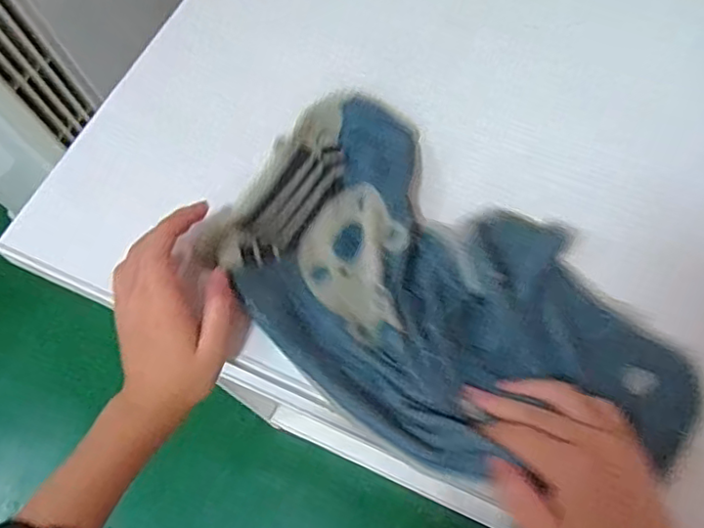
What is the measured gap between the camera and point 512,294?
38.3cm

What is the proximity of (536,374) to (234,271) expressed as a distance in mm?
204

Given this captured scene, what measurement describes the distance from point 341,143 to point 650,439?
28.6 centimetres

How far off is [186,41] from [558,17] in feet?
1.045

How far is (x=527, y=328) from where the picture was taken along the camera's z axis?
0.377 meters

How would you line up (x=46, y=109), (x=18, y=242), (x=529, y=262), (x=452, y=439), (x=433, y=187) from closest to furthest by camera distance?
(x=452, y=439), (x=529, y=262), (x=433, y=187), (x=18, y=242), (x=46, y=109)

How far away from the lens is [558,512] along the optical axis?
300 millimetres

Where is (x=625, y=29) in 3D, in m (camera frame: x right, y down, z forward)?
(0.231, -0.197, 0.510)

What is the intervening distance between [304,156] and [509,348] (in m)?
0.206

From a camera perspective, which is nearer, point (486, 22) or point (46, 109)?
point (486, 22)

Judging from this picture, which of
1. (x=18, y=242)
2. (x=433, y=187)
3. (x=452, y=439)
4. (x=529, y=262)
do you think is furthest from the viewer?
(x=18, y=242)

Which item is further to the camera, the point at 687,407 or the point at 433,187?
the point at 433,187

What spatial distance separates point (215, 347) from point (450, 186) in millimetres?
198

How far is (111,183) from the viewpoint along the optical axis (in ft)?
1.768

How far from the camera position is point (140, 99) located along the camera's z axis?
0.525 meters

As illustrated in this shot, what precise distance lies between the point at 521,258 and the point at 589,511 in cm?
15.6

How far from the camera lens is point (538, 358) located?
1.221ft

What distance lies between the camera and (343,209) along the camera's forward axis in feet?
1.450

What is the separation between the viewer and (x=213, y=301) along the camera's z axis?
1.287ft

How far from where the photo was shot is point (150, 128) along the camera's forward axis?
1.765 ft

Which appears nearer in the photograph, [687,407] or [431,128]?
[687,407]

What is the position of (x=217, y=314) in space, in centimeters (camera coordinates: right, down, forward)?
(-8.3, 3.1, 39.1)

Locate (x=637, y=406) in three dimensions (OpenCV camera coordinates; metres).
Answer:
(0.168, 0.084, 0.360)
